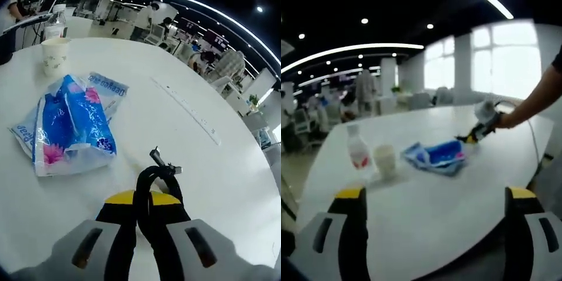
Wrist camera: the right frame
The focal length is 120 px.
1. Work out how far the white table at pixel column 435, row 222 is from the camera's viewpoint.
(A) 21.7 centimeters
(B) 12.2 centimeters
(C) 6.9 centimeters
A
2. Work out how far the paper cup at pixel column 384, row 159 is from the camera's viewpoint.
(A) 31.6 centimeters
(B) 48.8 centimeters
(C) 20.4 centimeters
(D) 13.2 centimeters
A
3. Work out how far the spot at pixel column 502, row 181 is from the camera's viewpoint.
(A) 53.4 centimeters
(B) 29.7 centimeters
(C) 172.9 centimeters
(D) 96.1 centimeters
B
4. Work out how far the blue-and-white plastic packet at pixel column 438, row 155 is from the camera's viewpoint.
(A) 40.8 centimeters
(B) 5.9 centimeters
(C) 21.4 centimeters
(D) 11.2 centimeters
A
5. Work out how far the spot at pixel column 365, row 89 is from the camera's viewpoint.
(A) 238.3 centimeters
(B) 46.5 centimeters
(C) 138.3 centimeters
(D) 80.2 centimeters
A
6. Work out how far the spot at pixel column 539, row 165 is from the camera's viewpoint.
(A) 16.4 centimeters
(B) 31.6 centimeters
B
